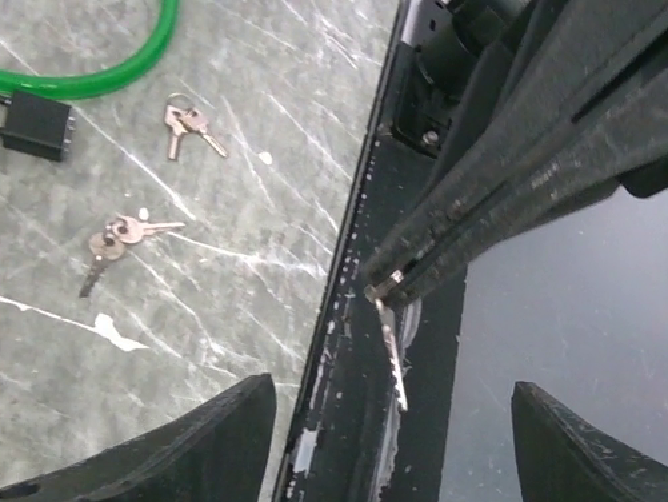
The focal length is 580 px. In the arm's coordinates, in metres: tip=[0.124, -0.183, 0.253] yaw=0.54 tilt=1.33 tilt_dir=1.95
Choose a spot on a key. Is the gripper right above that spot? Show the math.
Key: pixel (195, 123)
Spot straight below the gripper: (179, 485)
Gap right in the picture ~ -0.033 m, ignoring height (the point only appears right of the landing spot because of the viewpoint)
Gap up in the picture ~ 0.247 m
Picture right, in the arm's axes = (cos(yaw), sin(yaw)) = (cos(0.54), sin(0.54)) = (0.858, 0.514)
Picture up, in the arm's axes = (-sin(yaw), cos(yaw)) = (-0.514, 0.858)
Move = gap right * picture right + gap up * picture up = -0.033 * (0.858, 0.514) + 0.247 * (-0.514, 0.858) = (-0.155, 0.195) m
Goal = tip + move = (0.124, -0.183) + (-0.155, 0.195) = (-0.031, 0.012) m
Length of the move = sqrt((-0.155)**2 + 0.195**2) = 0.249 m
Lined up (within 0.02 m)? 0.249 >= 0.02, so no
